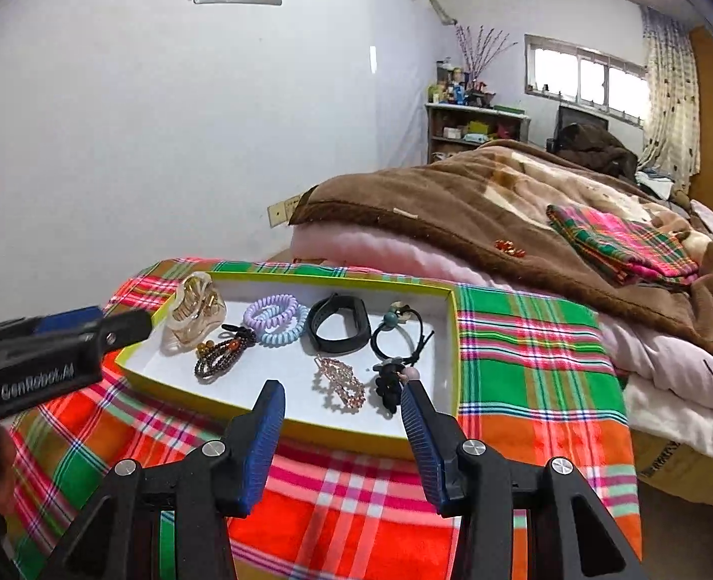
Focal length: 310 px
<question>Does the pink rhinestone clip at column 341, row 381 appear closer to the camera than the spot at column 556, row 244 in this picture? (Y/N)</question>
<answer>Y</answer>
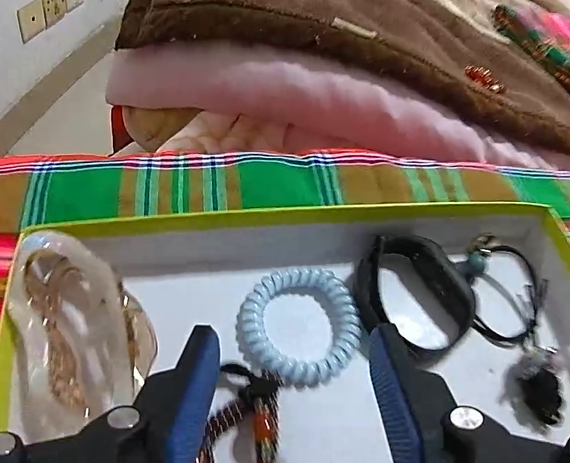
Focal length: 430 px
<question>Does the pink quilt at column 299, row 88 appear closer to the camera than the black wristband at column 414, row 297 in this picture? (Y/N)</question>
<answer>N</answer>
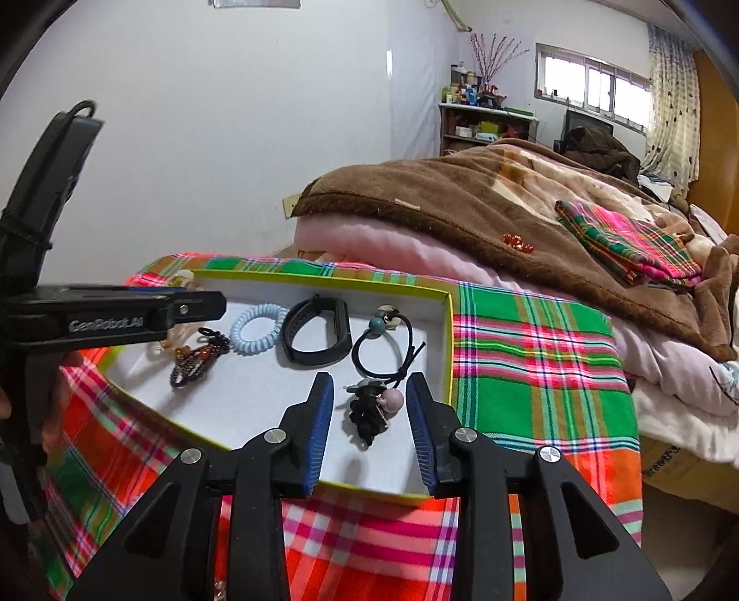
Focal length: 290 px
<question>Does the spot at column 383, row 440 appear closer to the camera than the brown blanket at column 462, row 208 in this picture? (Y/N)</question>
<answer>Y</answer>
